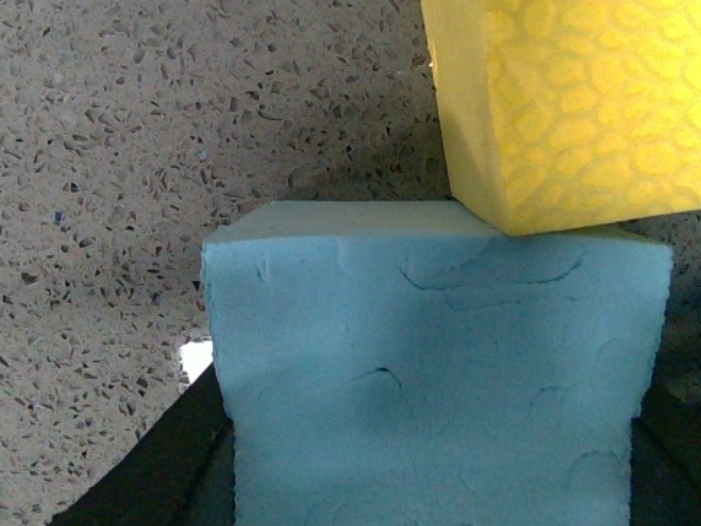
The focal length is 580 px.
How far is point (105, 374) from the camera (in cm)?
12.7
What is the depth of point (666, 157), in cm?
6.4
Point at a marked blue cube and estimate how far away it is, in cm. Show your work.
Pixel: (435, 376)
Edge pixels: (217, 371), (651, 371)
Apparent span = 651 − 217 = 434 px
Actual span ≈ 5.6 cm
Depth = focal length × actual span ÷ apparent span = 580 × 5.6 ÷ 434 = 7.5 cm
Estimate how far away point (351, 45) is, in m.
0.118
